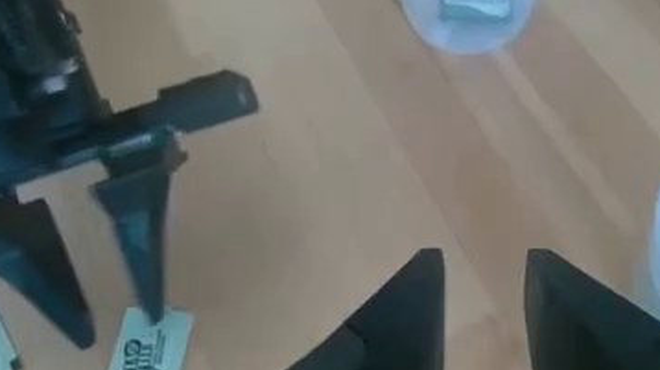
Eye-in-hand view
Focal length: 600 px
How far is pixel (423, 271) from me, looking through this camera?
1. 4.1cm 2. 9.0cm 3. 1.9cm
2
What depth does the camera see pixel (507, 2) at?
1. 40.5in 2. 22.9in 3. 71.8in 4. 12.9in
4
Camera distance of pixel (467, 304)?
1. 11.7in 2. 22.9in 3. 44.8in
1
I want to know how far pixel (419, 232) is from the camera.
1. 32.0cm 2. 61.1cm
1
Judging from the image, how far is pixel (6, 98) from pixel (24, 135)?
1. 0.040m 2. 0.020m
2
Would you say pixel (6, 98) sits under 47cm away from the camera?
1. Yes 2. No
1
